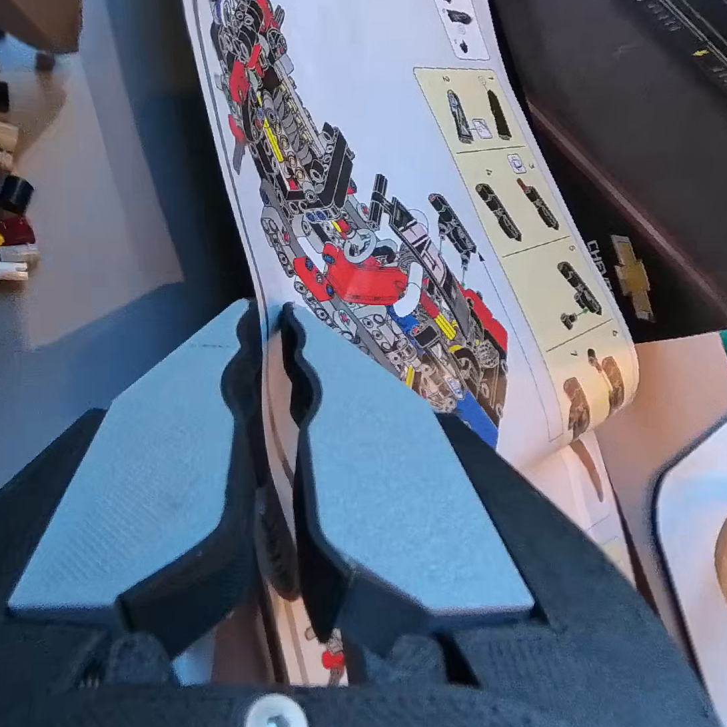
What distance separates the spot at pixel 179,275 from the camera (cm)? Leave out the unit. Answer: 16.5
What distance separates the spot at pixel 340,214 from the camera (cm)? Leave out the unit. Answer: 18.1
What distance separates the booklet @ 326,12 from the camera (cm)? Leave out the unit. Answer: 20.1
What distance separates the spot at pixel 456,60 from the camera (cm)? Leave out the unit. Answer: 25.1
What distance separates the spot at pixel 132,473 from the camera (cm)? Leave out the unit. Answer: 7.7
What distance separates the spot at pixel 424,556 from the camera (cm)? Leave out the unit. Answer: 7.3
